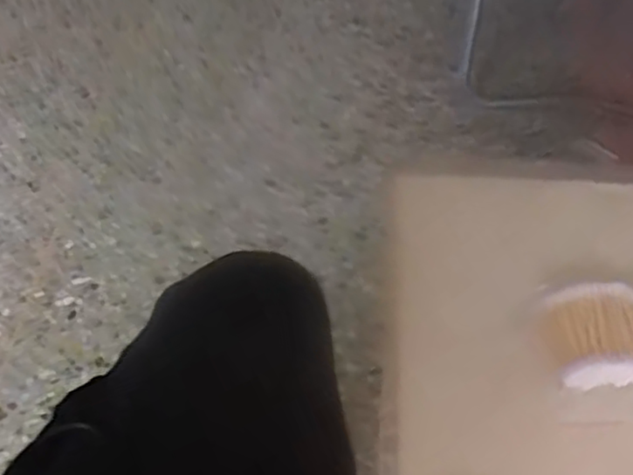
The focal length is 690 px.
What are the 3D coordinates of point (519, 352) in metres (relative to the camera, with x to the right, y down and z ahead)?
(0.144, 0.081, 0.490)

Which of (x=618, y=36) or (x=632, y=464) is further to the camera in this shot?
(x=618, y=36)

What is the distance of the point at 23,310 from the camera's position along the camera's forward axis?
3.352ft

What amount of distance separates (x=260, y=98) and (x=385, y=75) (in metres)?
0.24

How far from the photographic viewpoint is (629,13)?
1252 mm

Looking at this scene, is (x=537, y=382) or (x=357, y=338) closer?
(x=537, y=382)

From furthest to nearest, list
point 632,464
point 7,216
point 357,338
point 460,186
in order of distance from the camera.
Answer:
1. point 7,216
2. point 357,338
3. point 460,186
4. point 632,464

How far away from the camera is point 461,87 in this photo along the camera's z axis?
1300 millimetres

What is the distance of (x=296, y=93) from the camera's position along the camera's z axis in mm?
1379

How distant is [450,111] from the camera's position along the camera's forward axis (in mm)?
1254

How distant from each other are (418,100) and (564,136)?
0.868 ft

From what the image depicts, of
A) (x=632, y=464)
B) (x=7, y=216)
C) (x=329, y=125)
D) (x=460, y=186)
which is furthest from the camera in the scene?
(x=329, y=125)

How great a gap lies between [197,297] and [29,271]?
26.25 inches

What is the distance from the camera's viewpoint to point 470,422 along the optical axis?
466mm

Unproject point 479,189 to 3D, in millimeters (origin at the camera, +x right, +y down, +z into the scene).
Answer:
(136, -40, 579)

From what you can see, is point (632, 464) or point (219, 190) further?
point (219, 190)

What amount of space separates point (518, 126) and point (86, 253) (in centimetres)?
75.9

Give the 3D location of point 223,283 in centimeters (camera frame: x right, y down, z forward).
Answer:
(-6.5, 3.2, 48.2)

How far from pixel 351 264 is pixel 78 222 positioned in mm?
440

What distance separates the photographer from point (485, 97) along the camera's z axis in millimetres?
1277

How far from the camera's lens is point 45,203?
1.15 metres

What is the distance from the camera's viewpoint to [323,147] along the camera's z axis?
1214 millimetres

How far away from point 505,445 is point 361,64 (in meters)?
1.01
